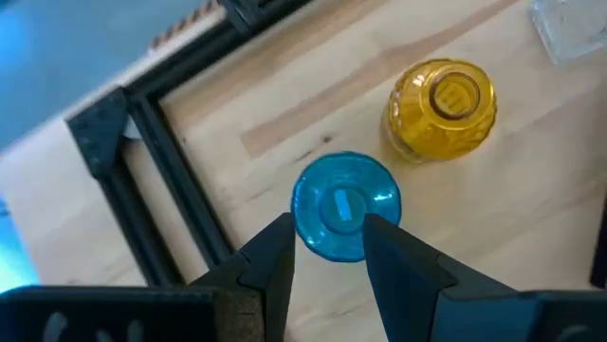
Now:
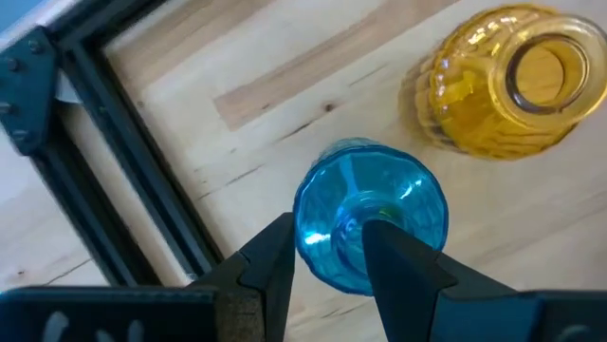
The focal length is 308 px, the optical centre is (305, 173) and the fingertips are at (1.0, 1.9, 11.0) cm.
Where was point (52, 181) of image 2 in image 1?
[112, 199]
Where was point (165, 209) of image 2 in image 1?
[199, 221]
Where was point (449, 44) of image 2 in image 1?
[399, 84]
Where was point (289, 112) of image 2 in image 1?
[296, 143]
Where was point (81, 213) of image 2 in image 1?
[131, 224]
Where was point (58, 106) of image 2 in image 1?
[124, 142]
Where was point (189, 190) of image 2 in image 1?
[217, 206]
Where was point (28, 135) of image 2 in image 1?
[100, 163]
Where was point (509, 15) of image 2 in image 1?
[430, 65]
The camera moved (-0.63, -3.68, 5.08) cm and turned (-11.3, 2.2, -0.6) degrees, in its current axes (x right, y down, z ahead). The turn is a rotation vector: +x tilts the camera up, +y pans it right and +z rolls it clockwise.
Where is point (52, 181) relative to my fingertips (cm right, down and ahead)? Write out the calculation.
Match in image 1: (112, 199)
Lens distortion: small
Without the rotation = (112, 199) rotated by (11.3, -2.2, 0.6) degrees = (94, 136)
Disparity in y = 136 - 181 = -45 px
Pixels from centre = 136 - 173 = -37 px
Depth = (focal length × move down - pixels from centre × move ahead) / disparity = (308 × (-3.68) - (-37) × 5.08) / (-45) = (-1133.44 - (-187.96)) / (-45) = -945.48 / (-45) = 21.0 cm
Right of the camera ≈ -17.5 cm
Down from the camera ≈ 0.6 cm
From the fingertips = (right, down, depth) - fingertips = (-17.5, 0.6, 21.0) - (1.0, 1.9, 11.0) = (-18.5, -1.3, 10.0) cm
Would the fingertips close on that exact spot? no
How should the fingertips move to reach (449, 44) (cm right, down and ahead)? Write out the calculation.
Match in image 1: (399, 84)
Lens distortion: small
Without the rotation = (399, 84) rotated by (11.3, -2.2, 0.6) degrees = (395, 16)
Disparity in x = 395 - 449 = -54 px
Pixels from centre = 395 - 305 = 90 px
Depth = (focal length × move right - pixels from centre × move ahead) / disparity = (308 × (-0.63) - 90 × 5.08) / (-54) = (-194.04 - 457.2) / (-54) = -651.24 / (-54) = 12.1 cm
Right of the camera = (x - centre x) × depth / focal length = (449 - 305) × 12.1 / 308 = 5.7 cm
Down from the camera = (y - centre y) × depth / focal length = (44 - 173) × 12.1 / 308 = -5.1 cm
From the fingertips = (right, down, depth) - fingertips = (5.7, -5.1, 12.1) - (1.0, 1.9, 11.0) = (4.7, -7.0, 1.1) cm
Would the fingertips close on that exact spot? no
